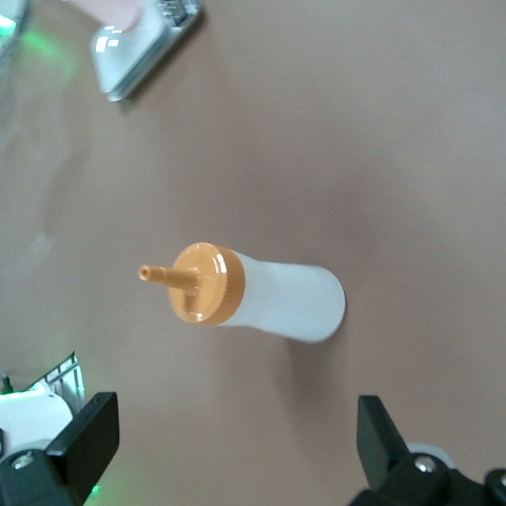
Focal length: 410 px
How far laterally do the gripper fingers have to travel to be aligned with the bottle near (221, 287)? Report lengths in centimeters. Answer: Something like 1.7 centimeters left.
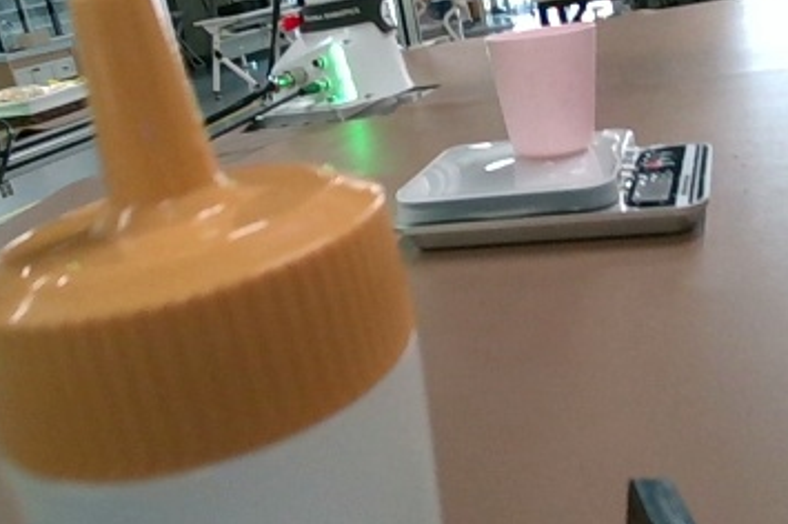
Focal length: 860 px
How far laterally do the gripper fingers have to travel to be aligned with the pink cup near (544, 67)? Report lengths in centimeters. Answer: Something like 8.4 centimeters right.
